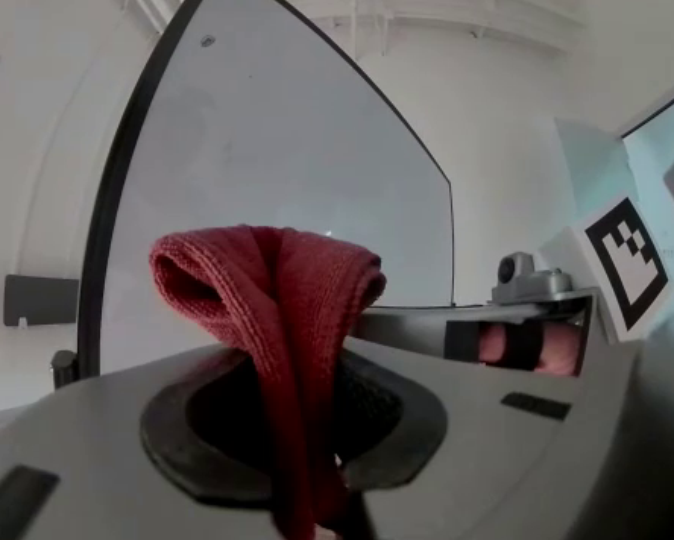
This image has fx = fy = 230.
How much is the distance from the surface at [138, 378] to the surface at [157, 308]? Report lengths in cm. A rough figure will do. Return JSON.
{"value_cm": 15}
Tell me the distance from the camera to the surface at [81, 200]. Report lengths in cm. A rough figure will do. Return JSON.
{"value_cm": 72}
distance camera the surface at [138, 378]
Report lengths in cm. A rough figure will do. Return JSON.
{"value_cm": 5}
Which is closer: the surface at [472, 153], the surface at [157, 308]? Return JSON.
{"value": "surface at [157, 308]"}
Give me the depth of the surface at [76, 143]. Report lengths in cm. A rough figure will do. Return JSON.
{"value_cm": 60}
